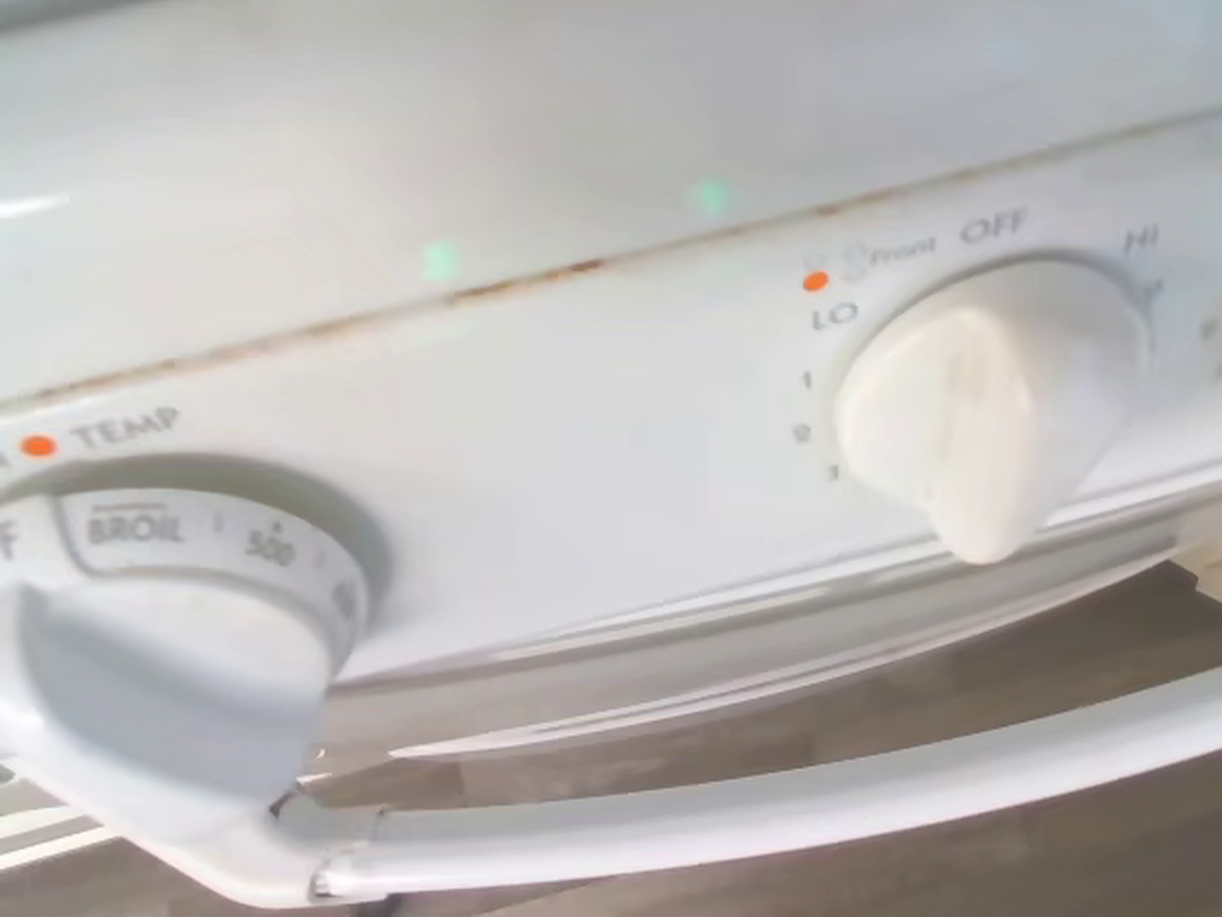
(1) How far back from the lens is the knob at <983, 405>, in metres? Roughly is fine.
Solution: 0.19 metres
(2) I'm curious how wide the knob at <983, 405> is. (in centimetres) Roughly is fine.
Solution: 4 centimetres
